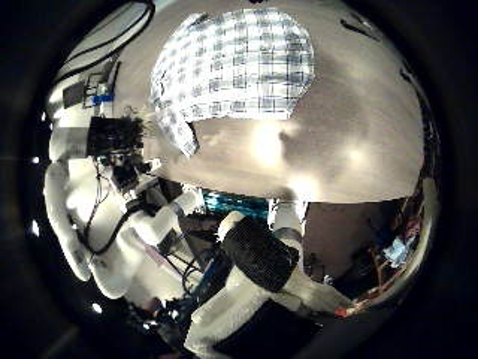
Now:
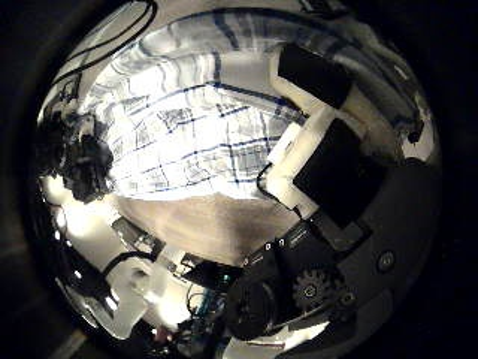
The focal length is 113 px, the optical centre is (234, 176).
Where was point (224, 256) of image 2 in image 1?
[232, 174]
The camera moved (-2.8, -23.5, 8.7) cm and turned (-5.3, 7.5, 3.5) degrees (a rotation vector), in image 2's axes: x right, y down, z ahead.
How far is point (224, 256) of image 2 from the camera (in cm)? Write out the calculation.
Match in image 1: (232, 174)
Lens distortion: too large to triangulate
Estimated depth: about 24.5 cm
